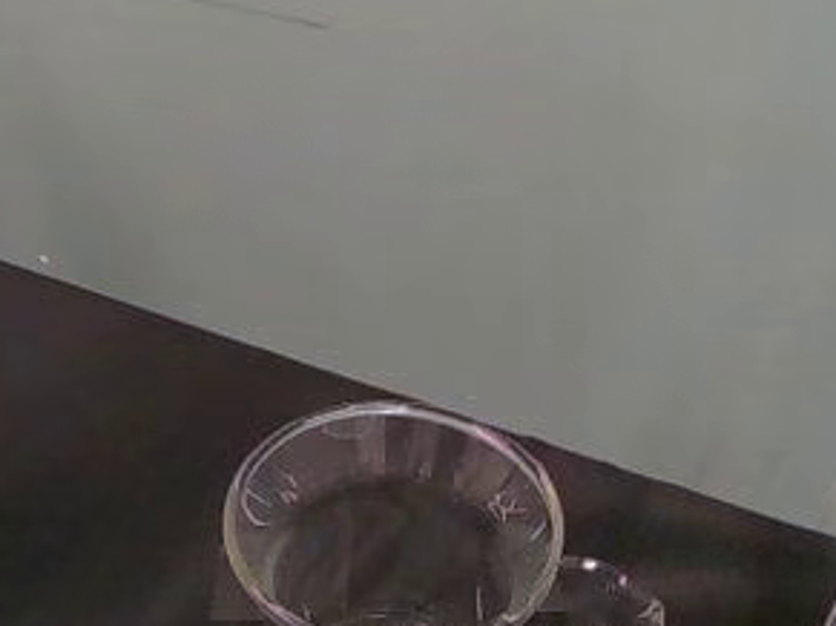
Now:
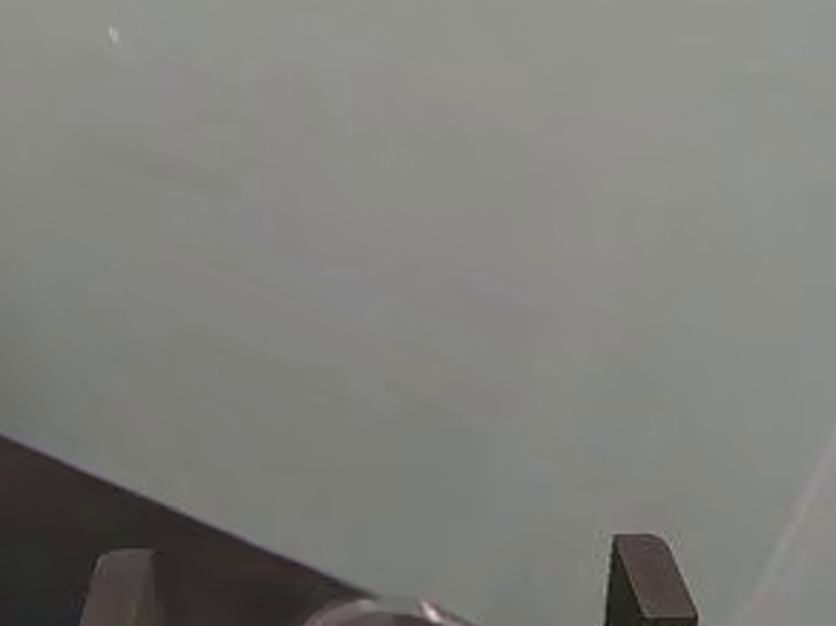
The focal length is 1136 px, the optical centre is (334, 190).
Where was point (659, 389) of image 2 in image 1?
[816, 194]
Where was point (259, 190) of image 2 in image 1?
[360, 23]
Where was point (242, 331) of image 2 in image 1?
[359, 175]
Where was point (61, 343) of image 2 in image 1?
[179, 205]
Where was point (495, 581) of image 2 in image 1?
[650, 413]
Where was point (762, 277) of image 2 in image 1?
out of view
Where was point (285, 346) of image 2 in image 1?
[406, 186]
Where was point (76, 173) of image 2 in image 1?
[170, 28]
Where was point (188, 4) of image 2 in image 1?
out of view
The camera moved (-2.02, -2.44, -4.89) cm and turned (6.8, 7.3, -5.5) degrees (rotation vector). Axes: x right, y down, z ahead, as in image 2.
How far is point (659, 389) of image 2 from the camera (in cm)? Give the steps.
Same point in image 1: (816, 194)
Lens distortion: small
With the camera's turn undone = (816, 194) rotated by (-6.8, -7.3, 5.5) degrees = (648, 364)
Shift in y = 364 − 389 = -25 px
Pixels from centre = 364 − 190 = 174 px
Depth = (focal length × move down − pixels from centre × move ahead) / shift = (1136 × (-2.44) − 174 × (-4.89)) / (-25) = (-2771.84 − (-850.86)) / (-25) = -1920.98 / (-25) = 76.8 cm
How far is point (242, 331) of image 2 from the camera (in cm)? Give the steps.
Same point in image 1: (359, 175)
Lens distortion: small
With the camera's turn undone = (359, 175) rotated by (-6.8, -7.3, 5.5) degrees = (208, 306)
Shift in x = 208 − 242 = -34 px
Pixels from centre = 208 − 334 = -126 px
Depth = (focal length × move right − pixels from centre × move ahead) / shift = (1136 × (-2.02) − (-126) × (-4.89)) / (-34) = (-2294.72 − 616.14) / (-34) = -2910.86 / (-34) = 85.6 cm
